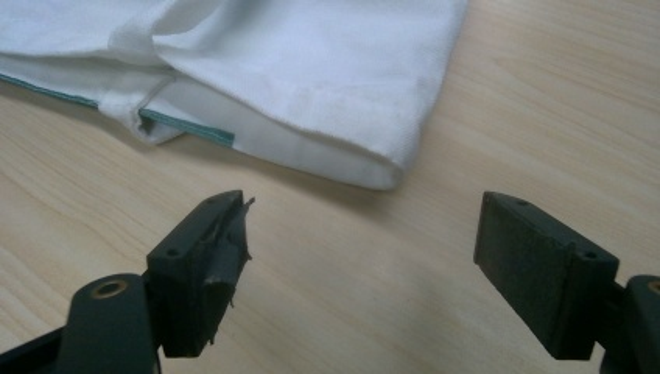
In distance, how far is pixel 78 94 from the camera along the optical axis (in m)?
0.181

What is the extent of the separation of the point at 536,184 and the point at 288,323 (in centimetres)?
13.6

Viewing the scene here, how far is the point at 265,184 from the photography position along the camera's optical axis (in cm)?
16.9

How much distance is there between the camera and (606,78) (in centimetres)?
19.7

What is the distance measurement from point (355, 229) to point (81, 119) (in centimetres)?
16.4

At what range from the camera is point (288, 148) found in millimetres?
164

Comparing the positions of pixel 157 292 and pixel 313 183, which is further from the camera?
pixel 313 183

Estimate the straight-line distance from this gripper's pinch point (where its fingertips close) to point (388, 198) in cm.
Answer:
5.7

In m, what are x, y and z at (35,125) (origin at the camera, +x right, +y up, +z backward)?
(-0.162, 0.035, -0.185)

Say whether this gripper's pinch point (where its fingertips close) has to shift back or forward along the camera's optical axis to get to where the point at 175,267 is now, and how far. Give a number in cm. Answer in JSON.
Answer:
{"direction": "back", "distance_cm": 4.8}

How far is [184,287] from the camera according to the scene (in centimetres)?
6.5

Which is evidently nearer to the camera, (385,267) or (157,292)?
(157,292)

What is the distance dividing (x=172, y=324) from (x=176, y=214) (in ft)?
0.342

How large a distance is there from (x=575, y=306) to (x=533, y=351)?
86 millimetres

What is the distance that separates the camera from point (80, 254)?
0.153m

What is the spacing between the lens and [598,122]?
7.21 inches

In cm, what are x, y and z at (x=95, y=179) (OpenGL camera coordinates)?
(-11.8, 0.4, -17.0)

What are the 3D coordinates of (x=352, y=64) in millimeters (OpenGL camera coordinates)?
(13, 68, -187)

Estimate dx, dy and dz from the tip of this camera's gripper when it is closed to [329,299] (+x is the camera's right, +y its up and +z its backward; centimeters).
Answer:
(-0.9, -4.0, -3.2)

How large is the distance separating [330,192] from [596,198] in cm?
13.0

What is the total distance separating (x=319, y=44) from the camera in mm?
196

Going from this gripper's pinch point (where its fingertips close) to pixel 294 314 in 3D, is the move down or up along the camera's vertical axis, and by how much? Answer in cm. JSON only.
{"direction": "down", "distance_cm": 4.5}

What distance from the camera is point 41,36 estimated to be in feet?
0.628

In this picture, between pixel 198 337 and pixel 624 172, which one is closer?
pixel 198 337

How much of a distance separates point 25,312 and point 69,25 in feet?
0.522
